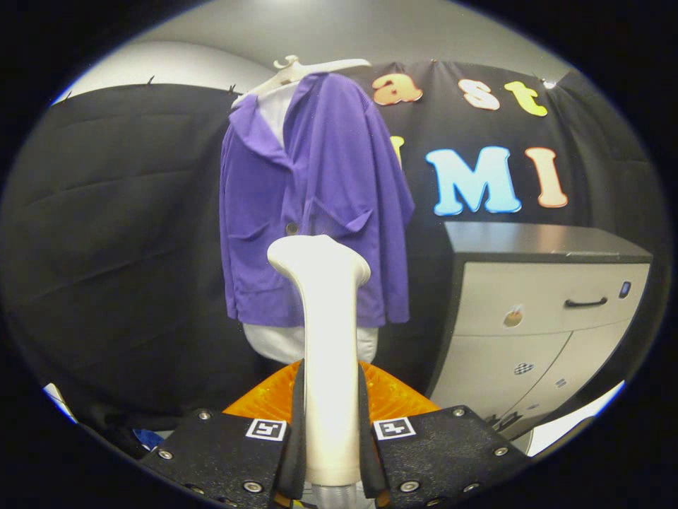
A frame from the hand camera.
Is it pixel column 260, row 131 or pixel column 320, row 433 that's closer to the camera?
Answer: pixel column 320, row 433
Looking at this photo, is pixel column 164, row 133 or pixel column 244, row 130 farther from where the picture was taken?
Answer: pixel column 164, row 133
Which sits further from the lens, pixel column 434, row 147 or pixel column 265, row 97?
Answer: pixel column 434, row 147
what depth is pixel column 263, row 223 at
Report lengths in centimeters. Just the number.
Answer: 42.2
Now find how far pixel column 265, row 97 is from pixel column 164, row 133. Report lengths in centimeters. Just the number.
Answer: 70.4
